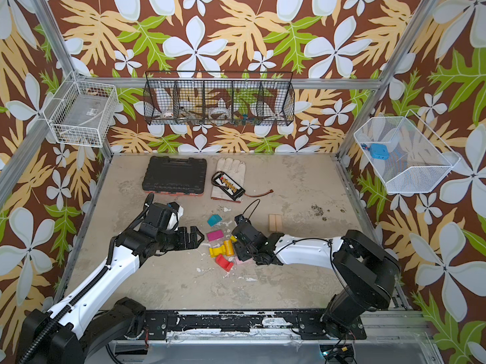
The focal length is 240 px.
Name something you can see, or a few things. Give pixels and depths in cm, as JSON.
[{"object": "white work glove", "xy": [235, 169], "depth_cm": 115.1}, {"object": "red arch wood block", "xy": [220, 260], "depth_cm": 87.3}, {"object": "yellow cylinder wood block", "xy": [213, 251], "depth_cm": 89.0}, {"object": "magenta wood block", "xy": [218, 234], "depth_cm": 95.3}, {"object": "blue object in basket", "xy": [380, 151], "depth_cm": 87.4}, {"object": "black plastic tool case", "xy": [166, 175], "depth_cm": 109.1}]
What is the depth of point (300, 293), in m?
0.824
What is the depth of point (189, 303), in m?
0.816
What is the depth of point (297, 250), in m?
0.578
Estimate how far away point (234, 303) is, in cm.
80.5
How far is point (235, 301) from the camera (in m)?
0.809
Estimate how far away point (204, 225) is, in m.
0.983
